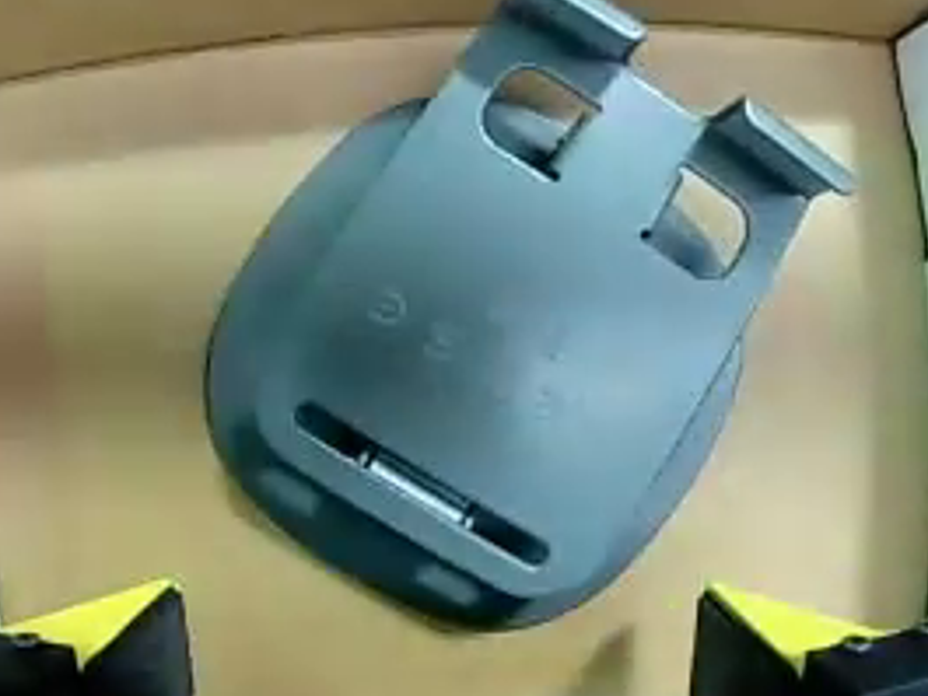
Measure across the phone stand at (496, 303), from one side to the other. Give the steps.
Actual span ≈ 7.9 cm
Edge pixels: (309, 174), (710, 450)
Span in pixels = √((710 − 309)² + (450 − 174)²) = 487 px
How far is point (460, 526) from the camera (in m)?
0.10
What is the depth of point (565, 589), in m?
0.10
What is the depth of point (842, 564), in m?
0.12
